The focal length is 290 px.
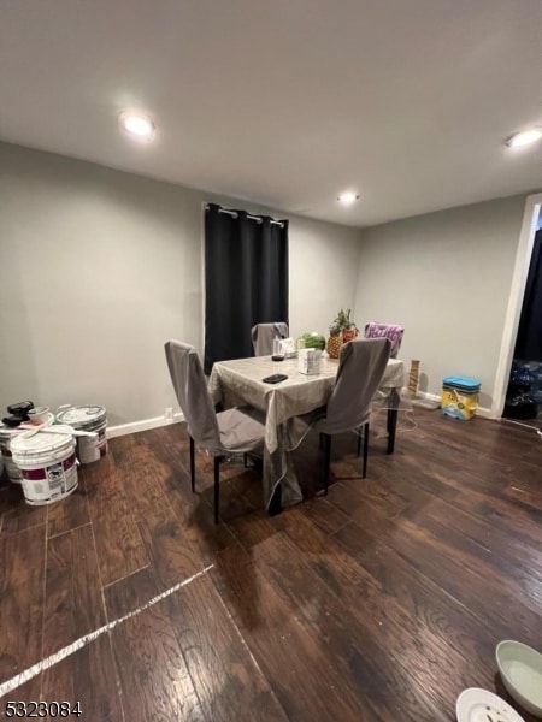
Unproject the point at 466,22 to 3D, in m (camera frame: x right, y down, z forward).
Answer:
(0.73, -1.26, 1.08)

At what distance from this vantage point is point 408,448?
2.56 m

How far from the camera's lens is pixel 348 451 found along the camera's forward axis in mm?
2514

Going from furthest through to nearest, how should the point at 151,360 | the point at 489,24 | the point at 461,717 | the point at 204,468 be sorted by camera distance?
the point at 151,360 > the point at 204,468 > the point at 489,24 > the point at 461,717

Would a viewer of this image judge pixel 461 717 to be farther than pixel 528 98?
No

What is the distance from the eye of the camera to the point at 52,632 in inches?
43.4

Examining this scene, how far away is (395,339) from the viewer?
2.66 meters

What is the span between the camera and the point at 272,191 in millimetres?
2852

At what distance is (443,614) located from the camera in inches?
47.4

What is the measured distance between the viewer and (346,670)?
1012 millimetres

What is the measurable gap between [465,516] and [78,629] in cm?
203

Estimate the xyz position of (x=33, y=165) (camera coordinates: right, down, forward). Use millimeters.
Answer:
(-1699, -1398, 2070)

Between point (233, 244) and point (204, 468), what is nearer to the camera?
point (204, 468)

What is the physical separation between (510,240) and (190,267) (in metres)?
3.27

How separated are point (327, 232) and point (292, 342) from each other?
2390 mm

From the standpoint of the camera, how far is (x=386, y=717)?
90 centimetres

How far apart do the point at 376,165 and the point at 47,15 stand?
205 centimetres

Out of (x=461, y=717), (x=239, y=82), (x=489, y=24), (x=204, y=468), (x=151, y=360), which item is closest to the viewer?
(x=461, y=717)

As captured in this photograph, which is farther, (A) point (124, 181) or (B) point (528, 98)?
(A) point (124, 181)

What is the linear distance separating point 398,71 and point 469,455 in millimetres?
2650

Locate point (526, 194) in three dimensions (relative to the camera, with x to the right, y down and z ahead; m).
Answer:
(2.49, -1.62, 2.82)

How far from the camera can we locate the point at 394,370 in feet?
7.27

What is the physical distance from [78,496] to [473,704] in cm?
213
